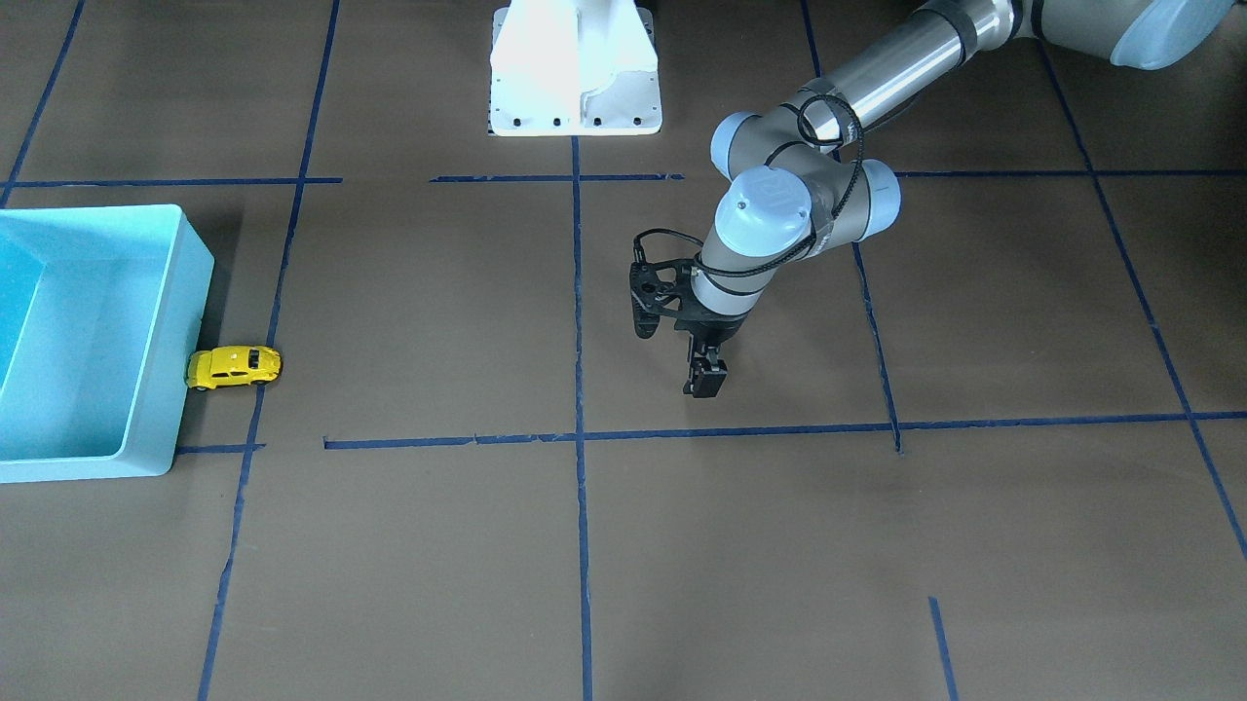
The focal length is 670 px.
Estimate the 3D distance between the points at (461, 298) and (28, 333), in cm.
53.7
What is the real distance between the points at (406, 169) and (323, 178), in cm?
11.7
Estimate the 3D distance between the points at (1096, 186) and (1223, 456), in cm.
42.8
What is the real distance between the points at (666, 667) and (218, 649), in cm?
48.4
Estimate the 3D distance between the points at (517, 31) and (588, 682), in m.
0.886
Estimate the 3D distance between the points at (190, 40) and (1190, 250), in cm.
156.8
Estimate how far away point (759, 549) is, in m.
0.787
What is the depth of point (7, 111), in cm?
99.4
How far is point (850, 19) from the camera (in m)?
1.158
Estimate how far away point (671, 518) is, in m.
0.796
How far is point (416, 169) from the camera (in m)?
0.993
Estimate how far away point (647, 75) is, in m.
1.064
